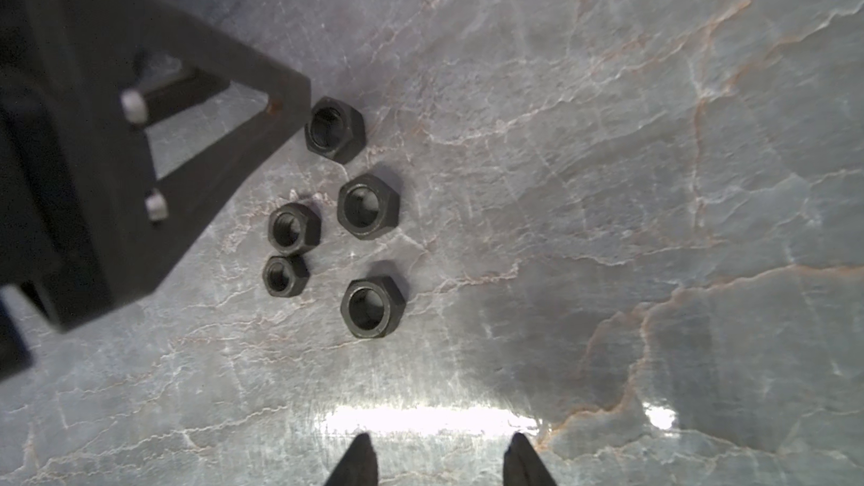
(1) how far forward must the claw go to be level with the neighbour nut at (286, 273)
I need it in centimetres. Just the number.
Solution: 8.8
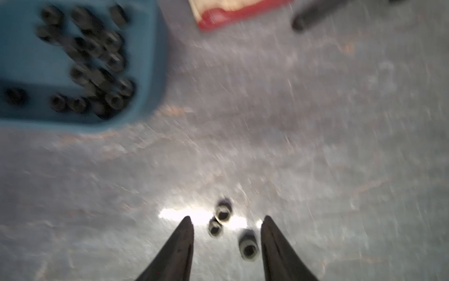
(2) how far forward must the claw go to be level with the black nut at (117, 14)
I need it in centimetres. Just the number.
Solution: 15.8
